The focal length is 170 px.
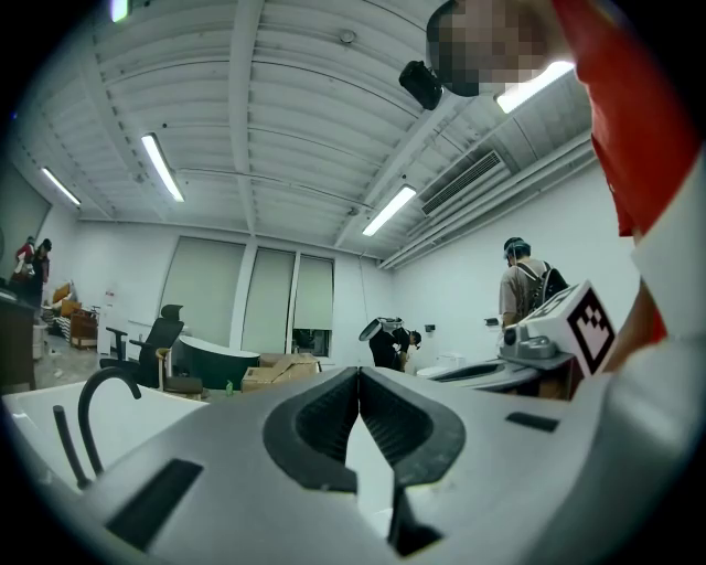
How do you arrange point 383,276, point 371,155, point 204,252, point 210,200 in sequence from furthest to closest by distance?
point 383,276
point 204,252
point 210,200
point 371,155

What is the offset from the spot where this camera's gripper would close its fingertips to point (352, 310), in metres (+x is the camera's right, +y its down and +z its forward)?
(-0.053, 0.560, 3.535)

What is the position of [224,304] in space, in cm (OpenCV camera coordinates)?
(-248.5, 40.2, 269.6)

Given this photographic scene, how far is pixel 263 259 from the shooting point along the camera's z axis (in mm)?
3207

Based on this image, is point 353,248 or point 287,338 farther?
point 353,248

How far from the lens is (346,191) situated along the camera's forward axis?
2.335m

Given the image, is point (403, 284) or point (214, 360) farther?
point (403, 284)

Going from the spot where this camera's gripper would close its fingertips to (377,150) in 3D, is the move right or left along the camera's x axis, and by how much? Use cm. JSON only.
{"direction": "right", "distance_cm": 26.9}

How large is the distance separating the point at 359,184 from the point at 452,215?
1522 mm

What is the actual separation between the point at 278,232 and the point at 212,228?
1.530 metres

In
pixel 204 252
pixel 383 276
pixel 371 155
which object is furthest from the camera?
pixel 383 276

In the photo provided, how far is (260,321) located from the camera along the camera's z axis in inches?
113.36

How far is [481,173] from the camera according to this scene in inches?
61.64

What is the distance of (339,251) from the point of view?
3.920m

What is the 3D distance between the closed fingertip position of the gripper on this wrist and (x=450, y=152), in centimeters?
246.6

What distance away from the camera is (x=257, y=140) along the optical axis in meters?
1.449

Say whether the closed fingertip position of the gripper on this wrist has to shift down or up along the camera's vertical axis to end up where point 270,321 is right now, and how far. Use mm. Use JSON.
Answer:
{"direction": "down", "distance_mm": 690}

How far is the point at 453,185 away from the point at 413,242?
1.371m

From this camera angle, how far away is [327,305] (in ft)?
11.367

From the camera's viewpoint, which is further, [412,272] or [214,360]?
[412,272]

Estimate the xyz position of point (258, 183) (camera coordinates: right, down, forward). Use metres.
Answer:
(-1.451, -1.509, 2.096)

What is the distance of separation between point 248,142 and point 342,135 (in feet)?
3.774

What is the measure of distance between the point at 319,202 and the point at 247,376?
265.2 cm

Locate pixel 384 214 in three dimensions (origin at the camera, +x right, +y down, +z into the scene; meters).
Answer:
(0.457, -1.047, 2.408)

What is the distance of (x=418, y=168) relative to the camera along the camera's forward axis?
1.856m

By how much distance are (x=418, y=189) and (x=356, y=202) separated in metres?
0.953

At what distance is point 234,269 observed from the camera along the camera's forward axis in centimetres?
293.0
